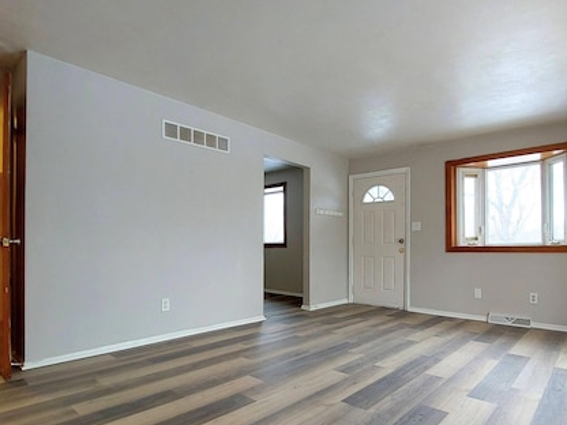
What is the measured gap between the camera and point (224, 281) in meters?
4.17

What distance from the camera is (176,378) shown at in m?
2.58

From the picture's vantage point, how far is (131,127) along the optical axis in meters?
3.58

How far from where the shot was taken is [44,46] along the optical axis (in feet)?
9.78

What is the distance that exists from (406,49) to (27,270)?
10.9ft

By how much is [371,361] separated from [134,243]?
241 cm

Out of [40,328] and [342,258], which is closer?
[40,328]

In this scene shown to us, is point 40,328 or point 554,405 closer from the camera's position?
point 554,405

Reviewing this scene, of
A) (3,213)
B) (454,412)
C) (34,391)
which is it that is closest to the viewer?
(454,412)

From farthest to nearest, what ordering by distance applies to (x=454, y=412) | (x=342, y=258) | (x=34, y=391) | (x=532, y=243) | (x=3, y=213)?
(x=342, y=258)
(x=532, y=243)
(x=3, y=213)
(x=34, y=391)
(x=454, y=412)

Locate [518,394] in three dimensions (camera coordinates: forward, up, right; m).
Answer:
(2.10, -1.20, 1.55)

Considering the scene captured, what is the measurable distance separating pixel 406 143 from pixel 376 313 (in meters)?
2.45

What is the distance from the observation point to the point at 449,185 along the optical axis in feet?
15.6

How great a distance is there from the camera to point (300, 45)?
2707 mm

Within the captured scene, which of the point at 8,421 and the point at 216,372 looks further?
the point at 216,372

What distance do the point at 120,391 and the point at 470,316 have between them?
412cm

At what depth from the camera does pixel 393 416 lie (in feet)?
6.18

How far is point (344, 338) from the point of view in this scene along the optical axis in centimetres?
355

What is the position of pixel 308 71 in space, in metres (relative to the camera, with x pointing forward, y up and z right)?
(3.09, 1.15, 0.23)

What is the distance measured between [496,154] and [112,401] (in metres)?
4.75

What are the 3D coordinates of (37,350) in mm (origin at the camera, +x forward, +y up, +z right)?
(2886, -1091, -1885)

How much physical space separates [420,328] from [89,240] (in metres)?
3.50

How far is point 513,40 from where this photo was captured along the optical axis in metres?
2.47
